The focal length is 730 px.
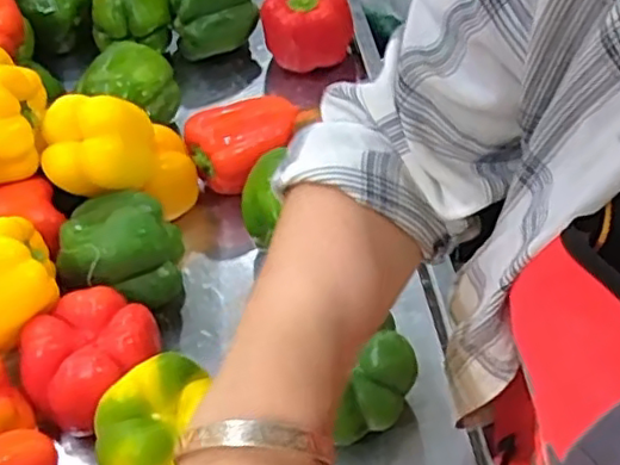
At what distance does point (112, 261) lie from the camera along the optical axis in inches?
21.99

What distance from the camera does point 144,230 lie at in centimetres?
57.0

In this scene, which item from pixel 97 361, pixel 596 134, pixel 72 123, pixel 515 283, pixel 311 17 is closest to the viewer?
pixel 596 134

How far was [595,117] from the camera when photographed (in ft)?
0.810

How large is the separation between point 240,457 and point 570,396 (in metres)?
0.114

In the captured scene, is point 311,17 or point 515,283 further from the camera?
point 311,17

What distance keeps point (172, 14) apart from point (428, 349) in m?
0.493

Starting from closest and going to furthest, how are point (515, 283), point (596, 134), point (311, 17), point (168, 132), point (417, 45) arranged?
point (596, 134) < point (515, 283) < point (417, 45) < point (168, 132) < point (311, 17)

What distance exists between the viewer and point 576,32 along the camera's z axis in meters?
0.253

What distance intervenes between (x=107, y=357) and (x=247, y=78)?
42.1 centimetres

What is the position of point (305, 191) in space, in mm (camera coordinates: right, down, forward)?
(-2, -20, 347)

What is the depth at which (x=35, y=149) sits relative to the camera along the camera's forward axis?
1.897 ft

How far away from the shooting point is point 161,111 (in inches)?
28.70

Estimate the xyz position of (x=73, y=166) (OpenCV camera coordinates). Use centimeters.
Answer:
(-18.7, -5.3, 58.3)

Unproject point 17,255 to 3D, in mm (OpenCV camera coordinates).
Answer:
(-205, 16, 517)

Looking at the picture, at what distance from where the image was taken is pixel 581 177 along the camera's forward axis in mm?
256

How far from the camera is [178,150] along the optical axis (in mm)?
661

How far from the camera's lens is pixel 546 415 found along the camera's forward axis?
265mm

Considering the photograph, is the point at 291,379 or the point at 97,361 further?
the point at 97,361

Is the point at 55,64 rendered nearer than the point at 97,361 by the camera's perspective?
No

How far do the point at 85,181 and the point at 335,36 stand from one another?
0.344 m

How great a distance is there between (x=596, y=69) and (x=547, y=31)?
2.6cm

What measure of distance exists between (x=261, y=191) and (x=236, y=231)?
0.123m
